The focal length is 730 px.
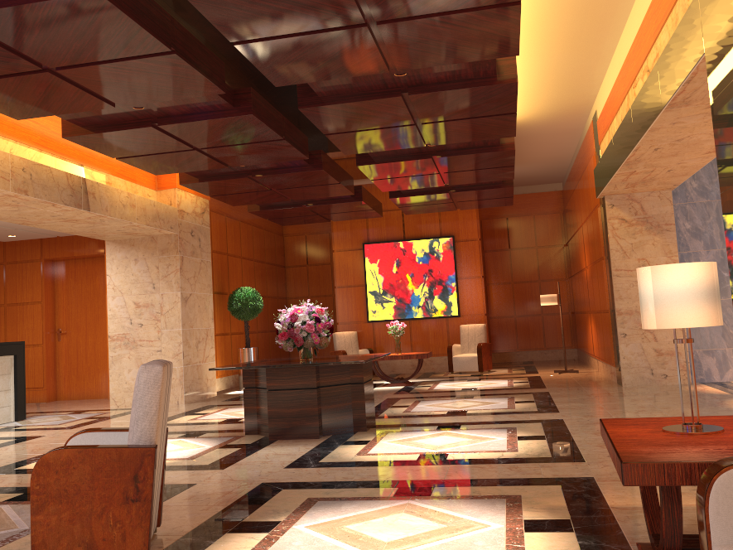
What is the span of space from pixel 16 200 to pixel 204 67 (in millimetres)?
3474

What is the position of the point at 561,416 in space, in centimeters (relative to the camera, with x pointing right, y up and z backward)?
(207, -149, -786)

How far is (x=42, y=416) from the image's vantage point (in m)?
11.1

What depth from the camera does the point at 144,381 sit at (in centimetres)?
361

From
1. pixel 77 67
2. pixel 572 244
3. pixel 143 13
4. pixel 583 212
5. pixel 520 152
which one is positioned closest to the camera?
pixel 143 13

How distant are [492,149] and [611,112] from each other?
5.12ft

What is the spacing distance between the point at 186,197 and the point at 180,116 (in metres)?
4.87

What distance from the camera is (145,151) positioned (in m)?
8.59

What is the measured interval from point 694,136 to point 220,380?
9.76m

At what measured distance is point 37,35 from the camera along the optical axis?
5152 mm

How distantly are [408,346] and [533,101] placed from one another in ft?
22.0

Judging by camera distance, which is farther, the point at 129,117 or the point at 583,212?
the point at 583,212

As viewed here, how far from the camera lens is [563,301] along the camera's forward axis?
17.4m

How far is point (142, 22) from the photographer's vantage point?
5.14 metres

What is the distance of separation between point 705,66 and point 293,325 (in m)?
4.56

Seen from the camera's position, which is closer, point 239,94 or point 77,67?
point 77,67

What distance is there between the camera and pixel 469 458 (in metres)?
5.80

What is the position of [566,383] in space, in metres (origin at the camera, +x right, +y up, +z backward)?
(3.11, -1.68, -11.51)

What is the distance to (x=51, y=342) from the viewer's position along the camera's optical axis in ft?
45.6

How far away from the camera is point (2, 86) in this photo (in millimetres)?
6138

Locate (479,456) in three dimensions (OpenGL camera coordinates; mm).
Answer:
(893, -1430, -5840)

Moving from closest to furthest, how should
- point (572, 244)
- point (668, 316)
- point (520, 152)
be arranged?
1. point (668, 316)
2. point (520, 152)
3. point (572, 244)

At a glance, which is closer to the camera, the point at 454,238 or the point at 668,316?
the point at 668,316
